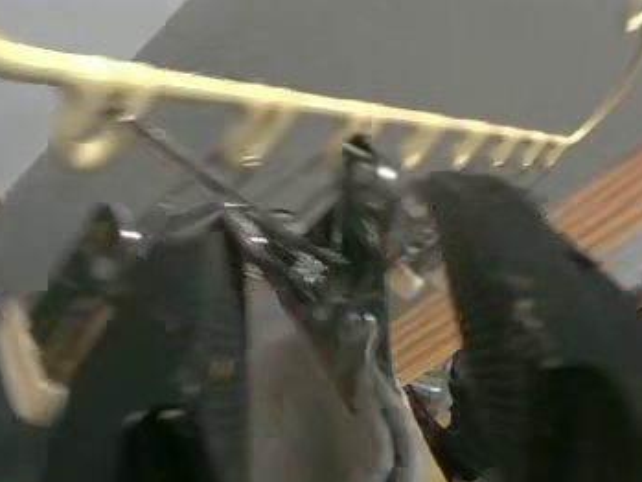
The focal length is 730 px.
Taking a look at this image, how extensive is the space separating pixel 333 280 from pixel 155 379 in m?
0.047

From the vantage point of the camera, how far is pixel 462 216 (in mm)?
92

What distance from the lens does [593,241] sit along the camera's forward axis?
49.8cm

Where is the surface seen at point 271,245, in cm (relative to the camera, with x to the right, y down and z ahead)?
(-0.8, 0.0, 11.2)

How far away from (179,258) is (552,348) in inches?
1.76

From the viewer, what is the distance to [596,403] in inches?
2.66

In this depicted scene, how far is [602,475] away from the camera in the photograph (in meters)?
0.066

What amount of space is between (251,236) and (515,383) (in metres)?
0.051

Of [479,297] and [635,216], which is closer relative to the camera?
[479,297]

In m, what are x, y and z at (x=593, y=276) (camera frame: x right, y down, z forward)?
(0.029, 0.004, 0.078)

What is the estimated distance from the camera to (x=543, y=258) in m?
0.081

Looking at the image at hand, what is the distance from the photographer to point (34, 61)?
0.127 m

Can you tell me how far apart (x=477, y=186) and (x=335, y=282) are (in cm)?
2.8

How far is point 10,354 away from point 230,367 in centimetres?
5.4

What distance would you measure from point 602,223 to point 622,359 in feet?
1.486

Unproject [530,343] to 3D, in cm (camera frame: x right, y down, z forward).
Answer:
(2.0, 1.0, 7.1)

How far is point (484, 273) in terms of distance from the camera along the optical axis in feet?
0.267

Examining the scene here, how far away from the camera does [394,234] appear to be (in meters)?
0.116

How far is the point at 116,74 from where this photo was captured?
5.05 inches
